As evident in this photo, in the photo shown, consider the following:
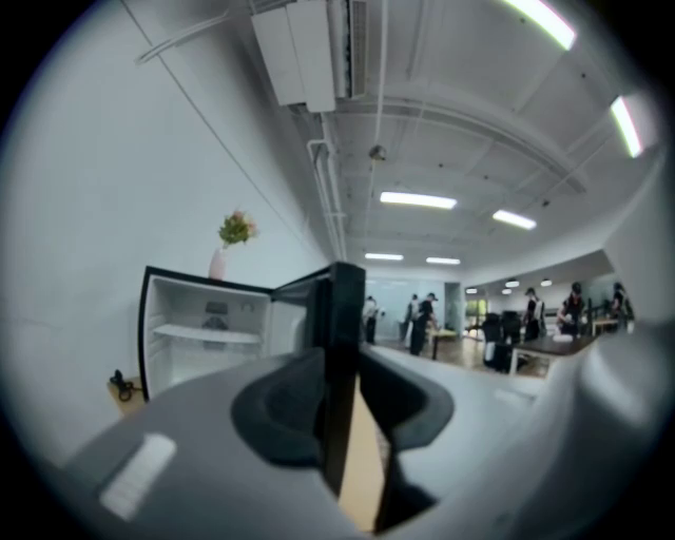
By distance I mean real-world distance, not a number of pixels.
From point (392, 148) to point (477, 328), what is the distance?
225.59 inches

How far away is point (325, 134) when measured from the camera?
1.31 meters

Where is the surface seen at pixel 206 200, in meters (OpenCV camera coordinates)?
(-0.813, -0.435, 0.764)

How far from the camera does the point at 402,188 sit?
2.99 metres

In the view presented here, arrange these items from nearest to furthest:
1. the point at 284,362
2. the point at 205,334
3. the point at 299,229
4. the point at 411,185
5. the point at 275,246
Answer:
the point at 284,362 < the point at 205,334 < the point at 275,246 < the point at 299,229 < the point at 411,185

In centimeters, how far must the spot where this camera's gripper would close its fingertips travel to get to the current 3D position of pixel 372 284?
511.4

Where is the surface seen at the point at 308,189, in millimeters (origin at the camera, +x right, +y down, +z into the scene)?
(-549, -1520, 2715)

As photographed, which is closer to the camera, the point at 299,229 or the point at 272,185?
the point at 272,185

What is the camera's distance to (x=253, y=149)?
1.11 meters

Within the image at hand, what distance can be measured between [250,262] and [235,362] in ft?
3.19

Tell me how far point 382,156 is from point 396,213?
253.7 cm

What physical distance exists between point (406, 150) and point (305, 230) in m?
2.23

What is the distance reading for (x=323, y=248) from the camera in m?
4.28

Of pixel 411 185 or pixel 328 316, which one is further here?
pixel 411 185

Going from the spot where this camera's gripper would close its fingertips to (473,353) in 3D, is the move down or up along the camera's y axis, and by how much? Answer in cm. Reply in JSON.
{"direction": "down", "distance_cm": 199.8}

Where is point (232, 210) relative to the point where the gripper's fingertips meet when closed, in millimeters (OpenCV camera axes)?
(-797, -510, 906)

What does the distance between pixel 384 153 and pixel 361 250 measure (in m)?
3.80

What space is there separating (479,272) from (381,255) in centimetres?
337.1

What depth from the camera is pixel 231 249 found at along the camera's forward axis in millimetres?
1053

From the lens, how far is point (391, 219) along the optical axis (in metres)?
4.17

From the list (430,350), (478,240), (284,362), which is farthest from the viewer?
(478,240)

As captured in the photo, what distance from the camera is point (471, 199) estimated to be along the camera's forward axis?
9.169 feet

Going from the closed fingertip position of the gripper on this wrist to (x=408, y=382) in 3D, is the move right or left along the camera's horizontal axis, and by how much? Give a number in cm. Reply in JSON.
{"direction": "right", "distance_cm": 2.3}

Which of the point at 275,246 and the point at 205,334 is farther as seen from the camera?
the point at 275,246

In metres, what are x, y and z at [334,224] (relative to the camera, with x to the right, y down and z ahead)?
(-0.069, -0.963, 3.146)

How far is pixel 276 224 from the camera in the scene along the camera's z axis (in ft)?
5.71

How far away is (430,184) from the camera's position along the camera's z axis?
2.72 meters
